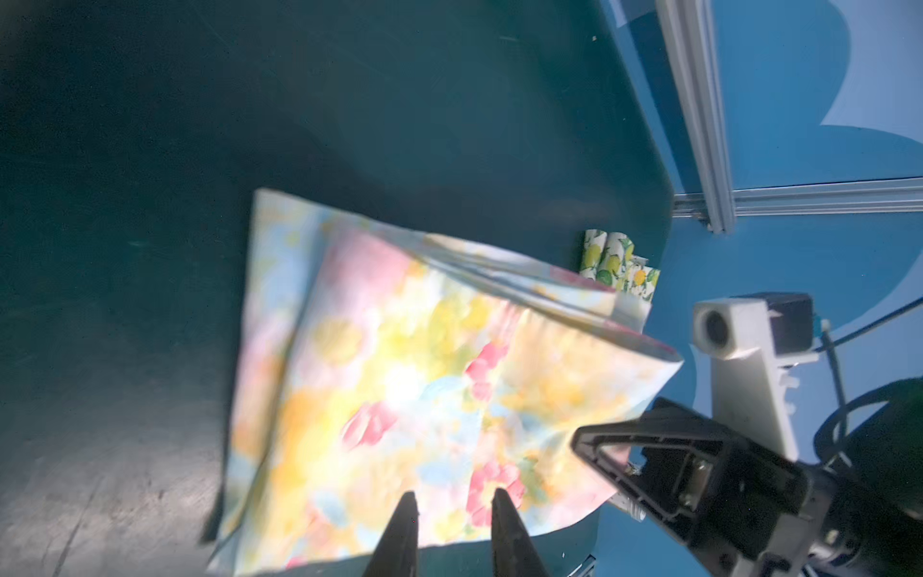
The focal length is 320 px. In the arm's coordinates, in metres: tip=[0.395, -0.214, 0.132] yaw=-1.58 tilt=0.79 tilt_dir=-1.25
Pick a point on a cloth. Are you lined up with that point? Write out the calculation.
Cloth: at (434, 355)
Where the gripper would land if lowered straight down: (340, 402)
Offset right in the image: about 0.042 m
Offset up in the image: about 0.014 m
Image right, in the arm's axes = (cos(yaw), sin(yaw)) = (cos(-1.58), sin(-1.58)) = (-0.009, -1.000)
Image up, in the arm's axes = (-sin(yaw), cos(yaw)) = (1.000, -0.009)
Move = offset right * image right + offset up * image up = 0.042 * (-0.009, -1.000) + 0.014 * (1.000, -0.009) = (0.014, -0.042) m
New position = tip + move = (0.395, -0.214) + (0.014, -0.042) = (0.409, -0.256) m
Distance to move = sqrt(0.014^2 + (-0.042)^2) = 0.044 m
Lined up (within 0.02 m)? 0.044 >= 0.02, so no
